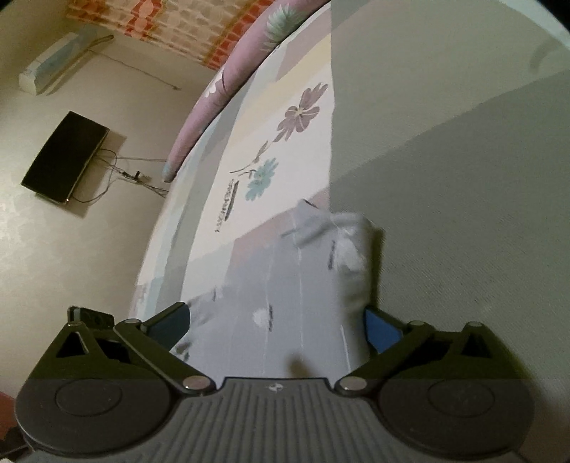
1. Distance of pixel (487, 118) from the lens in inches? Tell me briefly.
It's roughly 4 inches from the lens.
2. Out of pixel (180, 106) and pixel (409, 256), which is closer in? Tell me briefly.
Pixel (409, 256), it seems.
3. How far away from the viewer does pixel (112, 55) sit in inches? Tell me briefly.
69 inches from the camera.
